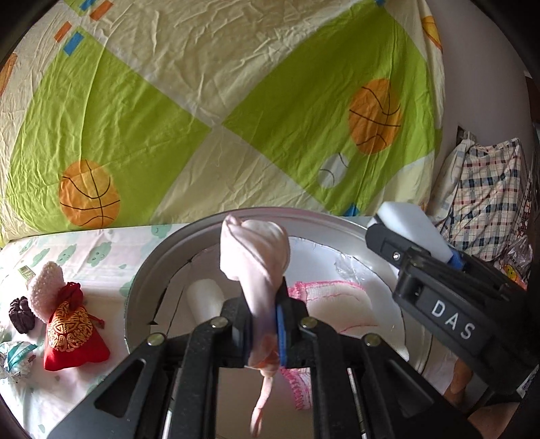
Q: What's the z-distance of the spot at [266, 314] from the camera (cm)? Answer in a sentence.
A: The camera is separated from the spot at [266, 314] by 9.0 cm.
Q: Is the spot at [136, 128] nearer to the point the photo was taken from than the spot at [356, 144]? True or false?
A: True
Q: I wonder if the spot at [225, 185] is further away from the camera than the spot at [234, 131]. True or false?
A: True
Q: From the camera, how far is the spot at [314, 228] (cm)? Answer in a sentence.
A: The distance between the camera and the spot at [314, 228] comes out to 28.7 cm.
